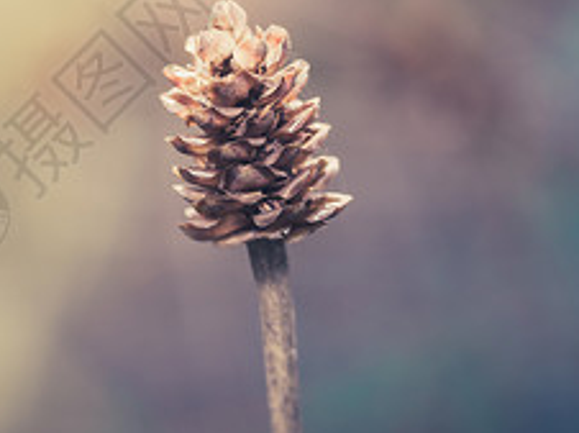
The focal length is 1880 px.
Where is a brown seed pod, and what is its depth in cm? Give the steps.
Pixel: (249, 137)
Endpoints: (219, 1), (272, 239)
Apparent size = sqrt((272 - 219)**2 + (239 - 1)**2) = 244 px
Real size ~ 1.9 cm
Depth = focal length * real size / apparent size = 1880 * 1.9 / 244 = 14.6 cm
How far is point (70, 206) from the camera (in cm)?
21.9
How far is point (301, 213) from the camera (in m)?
0.14
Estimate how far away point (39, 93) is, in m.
0.22
